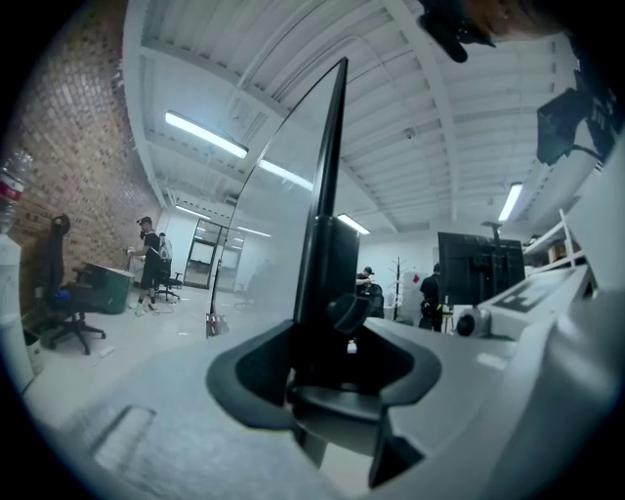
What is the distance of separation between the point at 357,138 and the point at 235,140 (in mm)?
1584

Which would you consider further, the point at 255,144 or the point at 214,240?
the point at 214,240

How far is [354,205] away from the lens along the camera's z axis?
289.9 cm

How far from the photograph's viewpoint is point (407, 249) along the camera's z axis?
9.966ft

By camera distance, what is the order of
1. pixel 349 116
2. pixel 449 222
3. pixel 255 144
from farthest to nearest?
pixel 449 222, pixel 255 144, pixel 349 116

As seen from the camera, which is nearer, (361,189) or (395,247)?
(361,189)

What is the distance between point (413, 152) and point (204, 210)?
5.41 m

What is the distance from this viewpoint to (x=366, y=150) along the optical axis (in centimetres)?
156.9

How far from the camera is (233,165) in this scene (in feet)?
6.85

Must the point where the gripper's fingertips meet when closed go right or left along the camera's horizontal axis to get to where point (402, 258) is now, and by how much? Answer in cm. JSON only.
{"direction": "right", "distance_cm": 197.8}

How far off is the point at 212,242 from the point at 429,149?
5737 mm

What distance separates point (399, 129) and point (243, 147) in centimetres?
169.2

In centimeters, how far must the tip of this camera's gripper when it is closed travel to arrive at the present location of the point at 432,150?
218.0

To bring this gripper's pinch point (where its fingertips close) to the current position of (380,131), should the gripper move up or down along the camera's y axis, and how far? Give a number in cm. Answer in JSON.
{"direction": "up", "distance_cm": 133.7}

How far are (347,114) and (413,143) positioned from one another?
821 mm

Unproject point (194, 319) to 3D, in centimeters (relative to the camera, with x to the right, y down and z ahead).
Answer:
(-206.5, 121.0, 194.4)

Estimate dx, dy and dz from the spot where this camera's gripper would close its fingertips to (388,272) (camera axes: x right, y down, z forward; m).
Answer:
(1.688, 0.505, 3.103)

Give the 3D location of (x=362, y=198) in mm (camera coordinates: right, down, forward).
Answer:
(880, -947, 2597)

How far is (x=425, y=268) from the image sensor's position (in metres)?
2.63

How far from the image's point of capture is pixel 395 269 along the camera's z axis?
3.10 meters

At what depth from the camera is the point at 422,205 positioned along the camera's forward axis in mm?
2366

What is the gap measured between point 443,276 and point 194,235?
570.8 cm

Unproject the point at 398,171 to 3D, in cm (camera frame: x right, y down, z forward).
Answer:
(117.0, -109.8, 176.5)

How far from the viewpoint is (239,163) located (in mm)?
2036

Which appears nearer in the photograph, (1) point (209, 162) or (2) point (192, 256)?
(1) point (209, 162)

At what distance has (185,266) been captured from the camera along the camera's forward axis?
11.910 ft

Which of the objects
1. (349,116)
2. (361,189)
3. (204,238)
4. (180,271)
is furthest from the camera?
(204,238)
